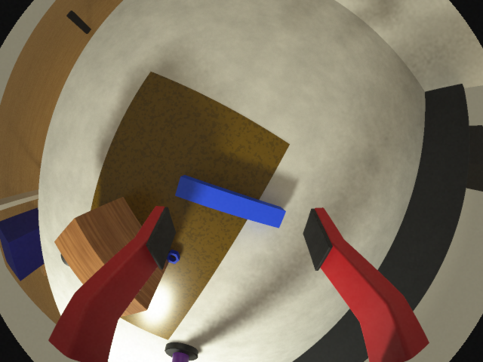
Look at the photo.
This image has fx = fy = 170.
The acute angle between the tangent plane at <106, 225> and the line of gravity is 0°.
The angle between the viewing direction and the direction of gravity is 10°.
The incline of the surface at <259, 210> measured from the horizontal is 0°.
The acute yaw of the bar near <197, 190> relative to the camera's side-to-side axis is 20°.
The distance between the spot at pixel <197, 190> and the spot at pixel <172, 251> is 4.5 inches.
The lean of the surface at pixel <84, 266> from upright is 90°.
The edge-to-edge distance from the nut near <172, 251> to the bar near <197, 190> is 3.7 inches.
